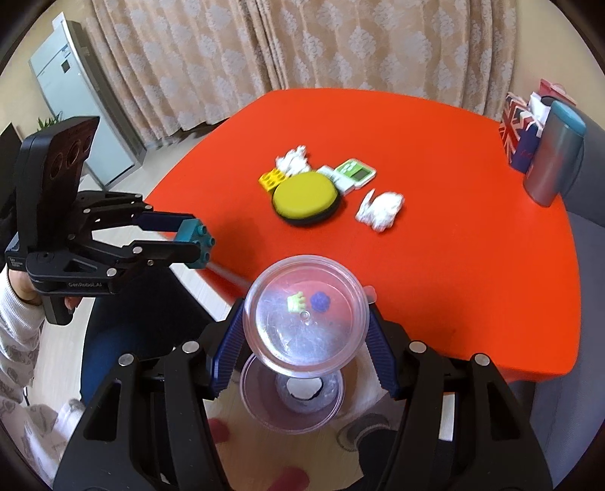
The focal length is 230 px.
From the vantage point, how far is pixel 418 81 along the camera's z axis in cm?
85.0

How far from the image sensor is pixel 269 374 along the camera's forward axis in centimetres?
52.7

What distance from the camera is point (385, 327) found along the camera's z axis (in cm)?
8.9

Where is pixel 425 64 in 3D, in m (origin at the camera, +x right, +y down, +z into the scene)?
(0.599, -0.874, 0.750)

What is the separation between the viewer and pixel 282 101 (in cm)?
50.7

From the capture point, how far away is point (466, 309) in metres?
0.173

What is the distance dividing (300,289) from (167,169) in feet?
5.961

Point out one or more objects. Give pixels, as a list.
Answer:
- clear round lid (305,314)

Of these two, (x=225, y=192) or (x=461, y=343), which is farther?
(x=225, y=192)

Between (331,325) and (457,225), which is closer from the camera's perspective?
(331,325)

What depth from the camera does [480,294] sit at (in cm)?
17.6

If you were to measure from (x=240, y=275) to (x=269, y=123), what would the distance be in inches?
13.70

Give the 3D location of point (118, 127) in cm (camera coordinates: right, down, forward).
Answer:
(-158.1, -101.1, 133.3)

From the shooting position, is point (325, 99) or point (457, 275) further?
point (325, 99)

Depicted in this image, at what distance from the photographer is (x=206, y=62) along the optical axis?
3.268 ft

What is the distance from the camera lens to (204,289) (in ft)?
2.673

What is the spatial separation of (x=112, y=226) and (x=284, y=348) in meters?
0.185

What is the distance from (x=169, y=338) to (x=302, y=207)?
0.947 feet
